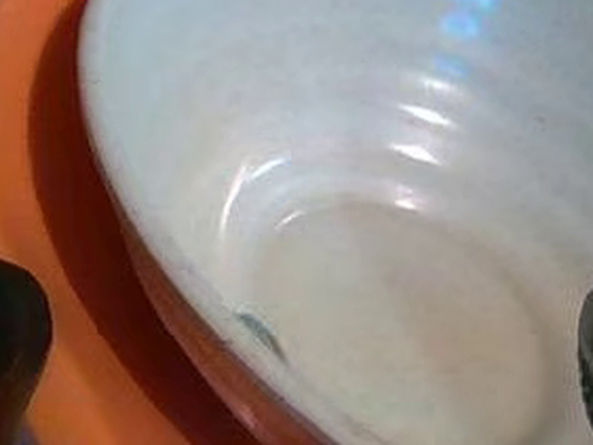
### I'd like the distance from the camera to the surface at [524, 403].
0.179m

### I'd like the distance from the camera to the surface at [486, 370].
0.182m

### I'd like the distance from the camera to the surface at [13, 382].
0.090m

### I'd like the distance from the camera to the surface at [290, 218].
0.191m

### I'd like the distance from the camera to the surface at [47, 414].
0.108m

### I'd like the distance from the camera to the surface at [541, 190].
0.205m

